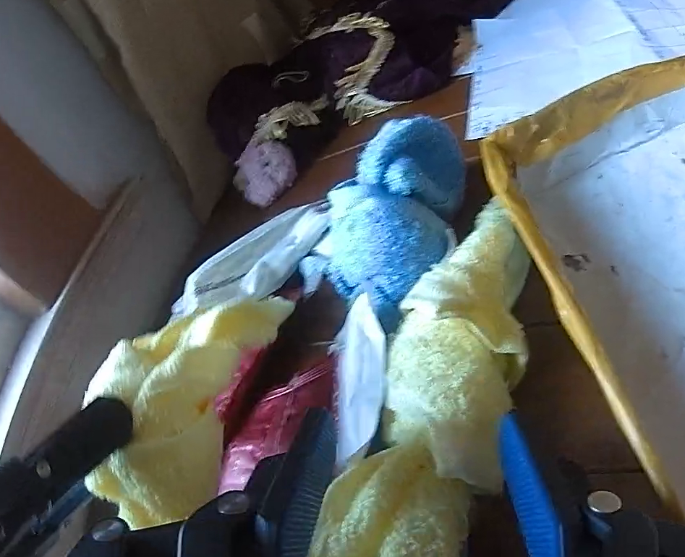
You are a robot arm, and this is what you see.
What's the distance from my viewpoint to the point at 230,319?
Around 18.1 cm.
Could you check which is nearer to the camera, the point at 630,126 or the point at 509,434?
The point at 509,434.
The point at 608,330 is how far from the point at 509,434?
Around 8.8 cm.
